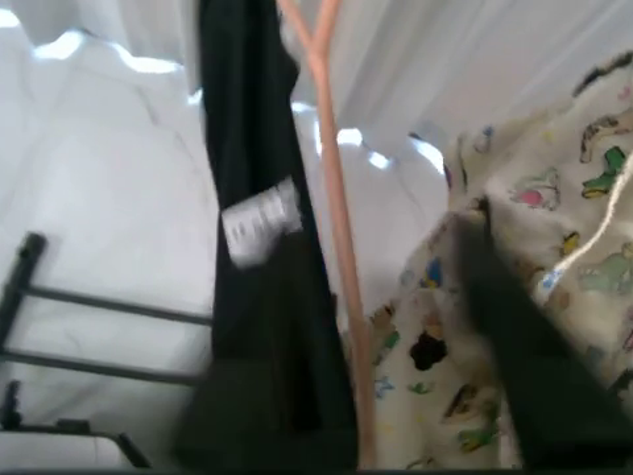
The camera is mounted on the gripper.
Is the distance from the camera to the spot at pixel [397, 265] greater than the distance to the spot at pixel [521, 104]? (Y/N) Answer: Y.
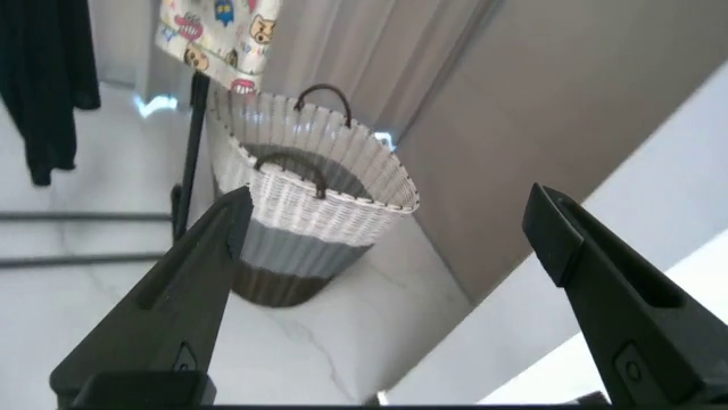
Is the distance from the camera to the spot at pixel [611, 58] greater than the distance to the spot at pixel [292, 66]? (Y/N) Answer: N.
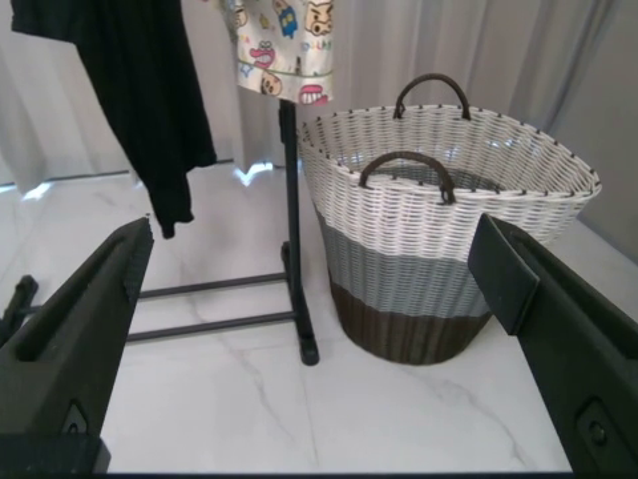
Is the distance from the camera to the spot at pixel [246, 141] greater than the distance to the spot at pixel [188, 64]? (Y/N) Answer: Y.
